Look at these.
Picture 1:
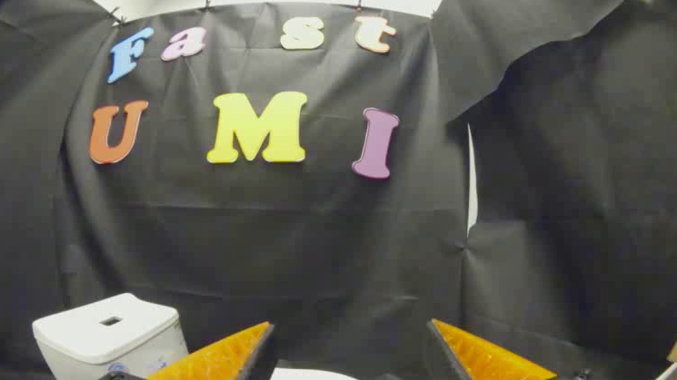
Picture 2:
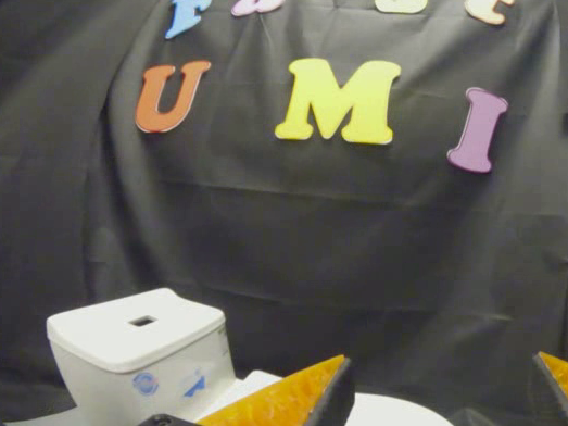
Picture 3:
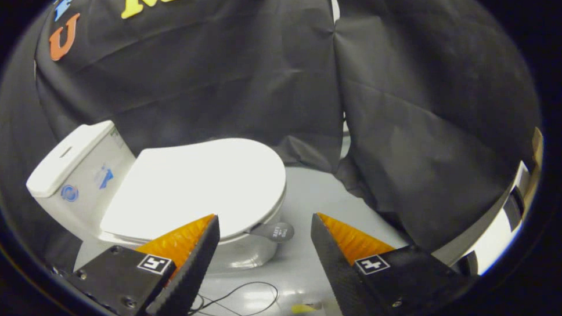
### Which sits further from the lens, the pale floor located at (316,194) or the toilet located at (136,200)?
the pale floor

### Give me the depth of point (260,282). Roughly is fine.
~524 mm

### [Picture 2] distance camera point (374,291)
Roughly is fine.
~1124 mm

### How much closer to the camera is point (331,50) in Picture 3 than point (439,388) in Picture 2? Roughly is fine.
285 mm

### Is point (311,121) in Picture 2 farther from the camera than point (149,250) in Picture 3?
yes

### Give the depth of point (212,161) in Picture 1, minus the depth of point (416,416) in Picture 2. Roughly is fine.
560 mm

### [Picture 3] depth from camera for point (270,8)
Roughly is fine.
~645 mm

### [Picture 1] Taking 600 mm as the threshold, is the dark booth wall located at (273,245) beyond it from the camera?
yes

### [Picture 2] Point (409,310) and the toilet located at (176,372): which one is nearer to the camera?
the toilet located at (176,372)

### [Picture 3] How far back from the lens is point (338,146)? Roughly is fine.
~1099 mm

